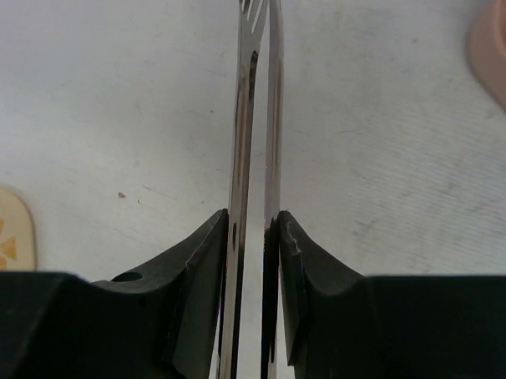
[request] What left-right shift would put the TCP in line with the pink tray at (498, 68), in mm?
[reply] Something like 138 mm to the right.
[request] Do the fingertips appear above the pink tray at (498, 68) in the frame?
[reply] No.
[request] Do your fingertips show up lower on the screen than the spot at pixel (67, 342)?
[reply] No.
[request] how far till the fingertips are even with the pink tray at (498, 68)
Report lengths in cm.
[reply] 8.8 cm from the fingertips.
